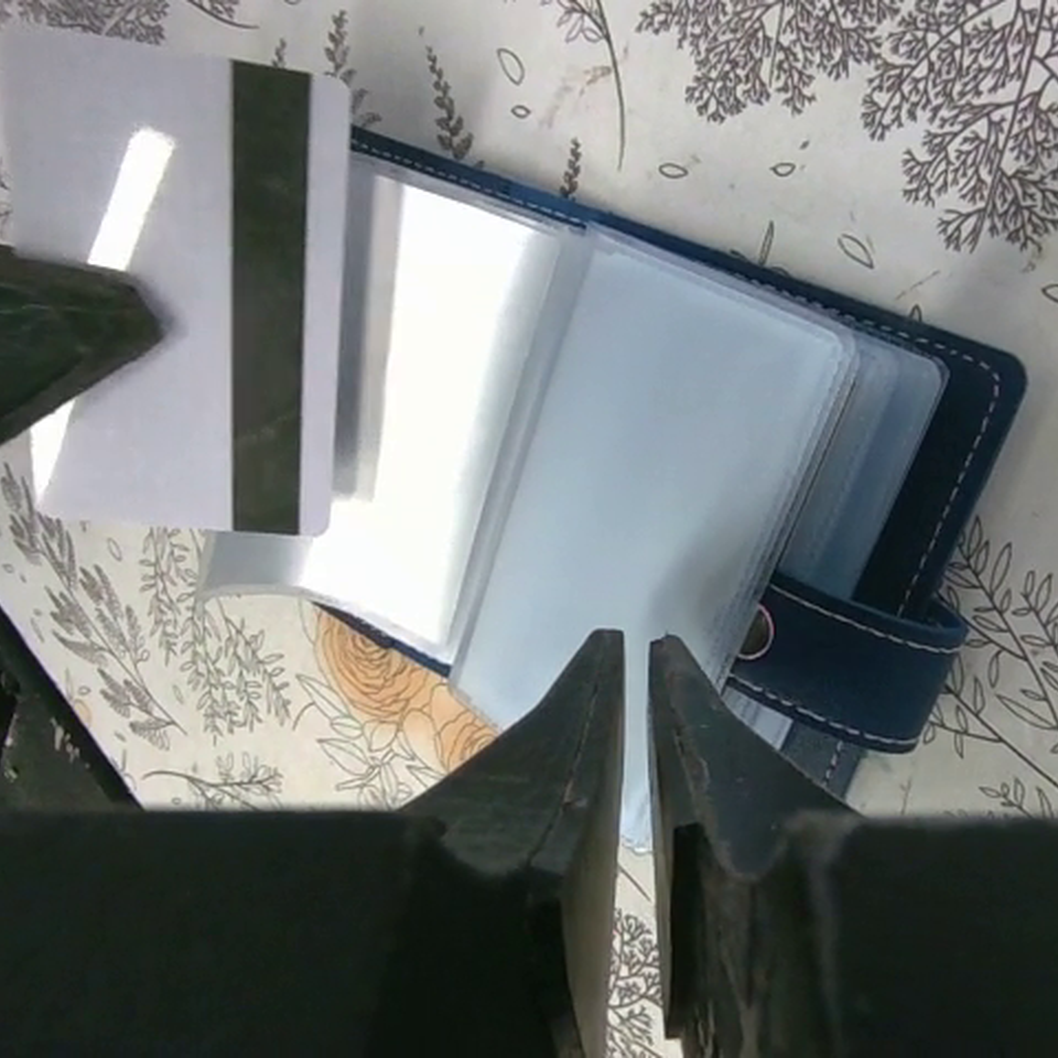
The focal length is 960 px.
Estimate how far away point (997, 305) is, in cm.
14.6
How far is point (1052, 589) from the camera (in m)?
0.15
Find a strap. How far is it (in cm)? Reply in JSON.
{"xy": [847, 666], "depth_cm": 14.4}
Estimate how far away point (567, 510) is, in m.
0.17
